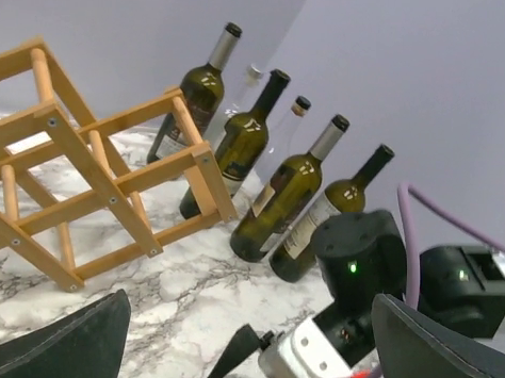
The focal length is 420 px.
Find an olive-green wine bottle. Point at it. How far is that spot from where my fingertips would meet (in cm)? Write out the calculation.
Where the fingertips would meet: at (249, 304), depth ≈ 14.9 cm
Olive-green wine bottle: at (294, 182), depth ≈ 65.7 cm
Forward = object depth − fingertip depth = 65.7 − 14.9 = 50.8 cm
Right of the fingertips ≈ 4.7 cm
Down from the fingertips ≈ -12.7 cm
Total distance = √(forward² + right² + down²) = √(50.8² + 4.7² + (-12.7)²) = 52.6 cm
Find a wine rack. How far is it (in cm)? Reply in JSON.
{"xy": [91, 160], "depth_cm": 38.0}
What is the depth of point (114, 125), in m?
0.49
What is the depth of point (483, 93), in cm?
71.8
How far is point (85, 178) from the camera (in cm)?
39.3
